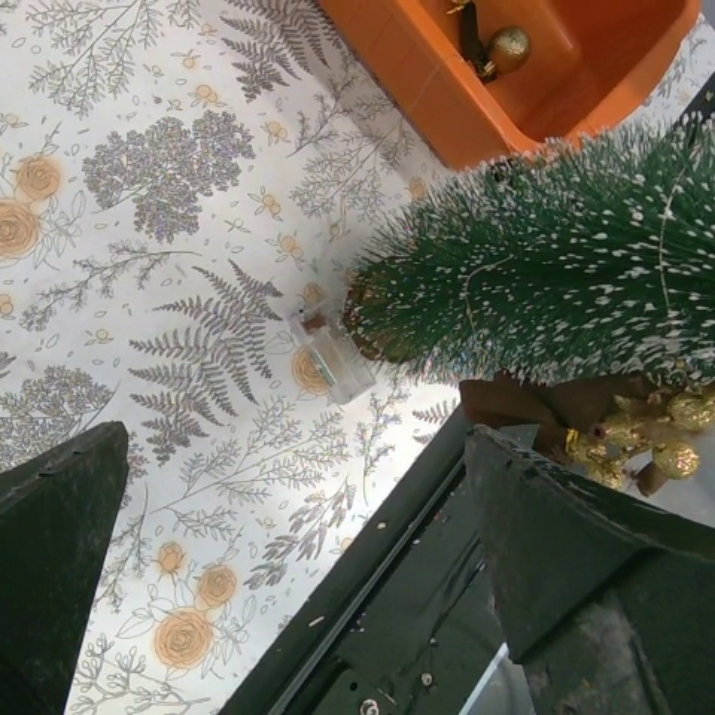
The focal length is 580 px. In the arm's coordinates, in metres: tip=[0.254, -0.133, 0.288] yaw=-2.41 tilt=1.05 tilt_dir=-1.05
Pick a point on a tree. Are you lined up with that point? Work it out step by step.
Tree: at (614, 256)
Spot straight below the gripper: (164, 443)
Gap right in the image: about 0.088 m
Gap up in the image: about 0.051 m
Image right, in the arm's axes = (cos(yaw), sin(yaw)) = (cos(-2.41), sin(-2.41)) = (-0.744, -0.668)
Image up, in the arm's axes = (-sin(yaw), cos(yaw)) = (0.668, -0.744)
Move = gap right * image right + gap up * image up = 0.088 * (-0.744, -0.668) + 0.051 * (0.668, -0.744) = (-0.031, -0.097) m
Goal = tip + move = (0.254, -0.133) + (-0.031, -0.097) = (0.223, -0.230) m
Length of the move = sqrt((-0.031)^2 + (-0.097)^2) = 0.102 m
Lined up (within 0.02 m)? 0.102 >= 0.02, so no
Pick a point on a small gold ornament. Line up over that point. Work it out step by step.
Small gold ornament: at (677, 458)
Spot straight below the gripper: (164, 443)
Gap right in the image: about 0.145 m
Gap up in the image: about -0.005 m
Image right, in the arm's axes = (cos(yaw), sin(yaw)) = (cos(-2.41), sin(-2.41)) = (-0.744, -0.668)
Image up, in the arm's axes = (-sin(yaw), cos(yaw)) = (0.668, -0.744)
Move = gap right * image right + gap up * image up = 0.145 * (-0.744, -0.668) + (-0.005) * (0.668, -0.744) = (-0.111, -0.093) m
Goal = tip + move = (0.254, -0.133) + (-0.111, -0.093) = (0.143, -0.226) m
Length of the move = sqrt((-0.111)^2 + (-0.093)^2) = 0.145 m
Lined up already (within 0.02 m)? 0.145 >= 0.02, so no
